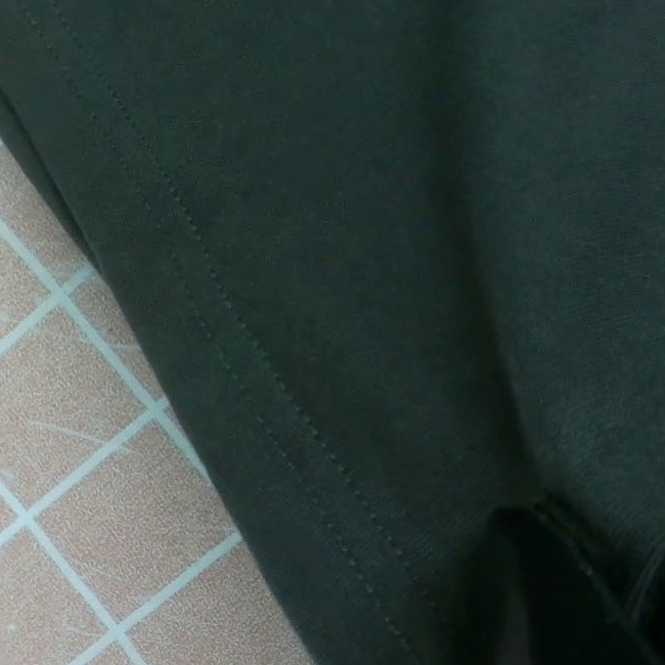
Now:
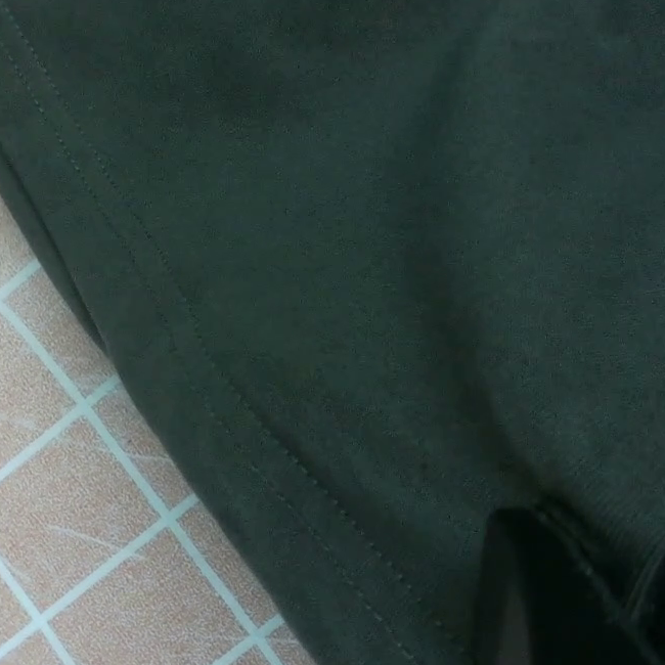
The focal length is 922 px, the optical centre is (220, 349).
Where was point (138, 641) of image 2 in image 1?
[128, 535]
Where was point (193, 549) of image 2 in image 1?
[182, 440]
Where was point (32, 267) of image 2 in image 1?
out of view
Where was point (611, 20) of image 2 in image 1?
out of view
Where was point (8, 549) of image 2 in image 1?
out of view
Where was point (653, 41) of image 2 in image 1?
out of view
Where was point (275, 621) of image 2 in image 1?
hidden
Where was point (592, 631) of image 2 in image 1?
on the gripper
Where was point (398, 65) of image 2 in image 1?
out of view
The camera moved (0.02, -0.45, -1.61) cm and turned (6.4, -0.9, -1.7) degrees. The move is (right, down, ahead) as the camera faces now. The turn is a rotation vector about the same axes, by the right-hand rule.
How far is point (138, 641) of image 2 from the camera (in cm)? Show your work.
Match in image 1: (128, 535)
Lens distortion: small
Corrected for the turn = (128, 535) rotated by (-6.4, 0.9, 1.7) degrees = (133, 642)
Disparity in x = 133 - 138 = -5 px, too small to triangulate
Depth by eye: about 25.9 cm
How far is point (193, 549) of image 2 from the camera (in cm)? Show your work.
Match in image 1: (182, 440)
Lens distortion: small
Corrected for the turn = (182, 440) rotated by (-6.4, 0.9, 1.7) degrees = (192, 545)
Disparity in y = 545 - 549 = -4 px, too small to triangulate
Depth by eye: about 25.7 cm
